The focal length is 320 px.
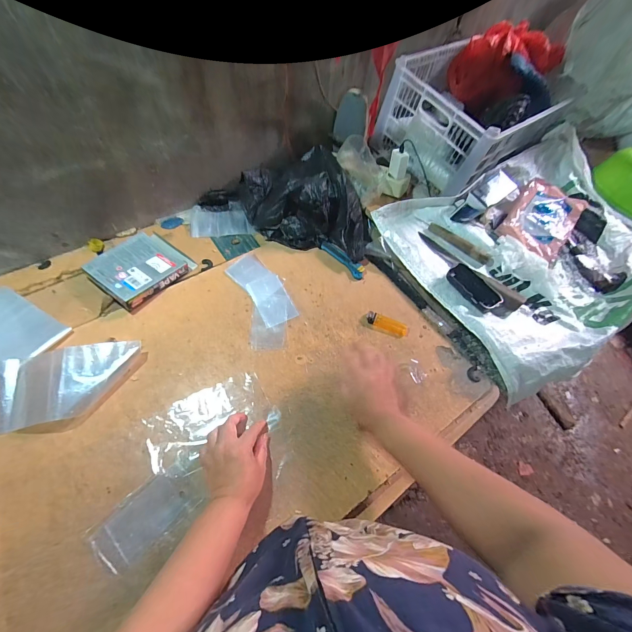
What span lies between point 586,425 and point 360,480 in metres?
1.504

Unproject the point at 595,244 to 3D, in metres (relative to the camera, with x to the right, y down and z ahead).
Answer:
(0.660, -0.170, 0.749)

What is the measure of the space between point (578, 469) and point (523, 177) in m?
1.251

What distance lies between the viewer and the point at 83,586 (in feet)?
1.262

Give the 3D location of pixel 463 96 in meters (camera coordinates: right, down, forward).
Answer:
(0.359, -0.533, 0.772)

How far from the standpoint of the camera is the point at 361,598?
19.3cm

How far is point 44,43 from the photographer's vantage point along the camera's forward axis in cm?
41.8

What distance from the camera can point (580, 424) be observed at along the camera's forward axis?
1.411m

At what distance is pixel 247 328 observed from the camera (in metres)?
0.594

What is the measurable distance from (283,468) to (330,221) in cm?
52.2

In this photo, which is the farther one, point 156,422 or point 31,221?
point 31,221

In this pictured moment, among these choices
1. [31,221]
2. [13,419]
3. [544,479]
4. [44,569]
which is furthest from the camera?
[544,479]

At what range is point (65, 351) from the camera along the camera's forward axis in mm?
498

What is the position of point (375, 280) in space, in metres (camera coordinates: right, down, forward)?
(0.128, -0.076, 0.677)

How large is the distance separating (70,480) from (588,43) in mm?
1386

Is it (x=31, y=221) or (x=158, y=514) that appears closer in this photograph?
(x=158, y=514)

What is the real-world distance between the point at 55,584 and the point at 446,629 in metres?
0.467

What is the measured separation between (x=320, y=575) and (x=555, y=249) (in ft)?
2.600

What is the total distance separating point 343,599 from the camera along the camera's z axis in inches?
7.60

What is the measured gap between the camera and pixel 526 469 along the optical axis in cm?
128.1

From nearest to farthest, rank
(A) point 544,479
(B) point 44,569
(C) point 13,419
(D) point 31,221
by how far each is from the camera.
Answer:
(B) point 44,569 → (C) point 13,419 → (D) point 31,221 → (A) point 544,479

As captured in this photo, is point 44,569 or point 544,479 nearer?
point 44,569

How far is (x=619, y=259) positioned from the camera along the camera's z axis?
73.5 cm
